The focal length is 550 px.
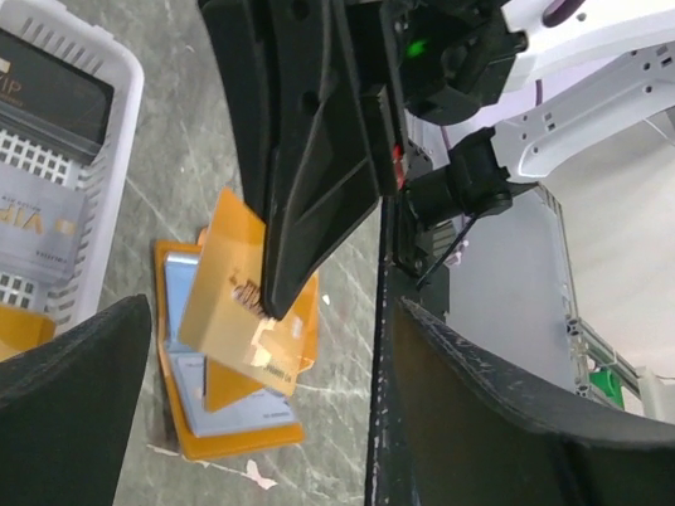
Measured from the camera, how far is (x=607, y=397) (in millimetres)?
1003

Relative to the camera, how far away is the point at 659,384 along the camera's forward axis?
1.123m

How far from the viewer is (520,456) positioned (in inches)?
2.65

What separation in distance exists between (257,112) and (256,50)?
2.3 cm

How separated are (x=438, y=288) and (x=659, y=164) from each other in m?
0.920

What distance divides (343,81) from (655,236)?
1642mm

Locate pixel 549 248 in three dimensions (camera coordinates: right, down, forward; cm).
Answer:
(39.3, -0.9, 105.1)

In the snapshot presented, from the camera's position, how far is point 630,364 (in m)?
1.106

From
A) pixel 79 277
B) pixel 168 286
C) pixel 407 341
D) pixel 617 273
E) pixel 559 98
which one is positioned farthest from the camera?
pixel 617 273

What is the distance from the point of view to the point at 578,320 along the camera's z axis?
1.004 m

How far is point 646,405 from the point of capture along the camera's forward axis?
1.109m

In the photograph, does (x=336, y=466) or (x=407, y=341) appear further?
(x=336, y=466)

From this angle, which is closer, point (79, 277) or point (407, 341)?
point (407, 341)

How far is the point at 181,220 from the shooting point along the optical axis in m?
0.419

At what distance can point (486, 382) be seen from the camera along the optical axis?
90 mm

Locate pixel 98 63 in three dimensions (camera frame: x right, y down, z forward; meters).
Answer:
(-0.172, -0.136, 0.374)

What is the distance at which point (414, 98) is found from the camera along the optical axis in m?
0.323

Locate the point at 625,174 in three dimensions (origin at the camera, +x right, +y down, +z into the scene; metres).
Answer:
(0.686, -0.190, 1.359)

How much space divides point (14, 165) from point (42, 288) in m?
0.088

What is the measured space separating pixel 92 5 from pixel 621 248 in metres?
1.618

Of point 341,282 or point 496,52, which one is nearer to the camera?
point 496,52

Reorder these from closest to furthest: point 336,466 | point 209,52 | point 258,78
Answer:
point 258,78
point 336,466
point 209,52

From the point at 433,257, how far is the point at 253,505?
383 mm
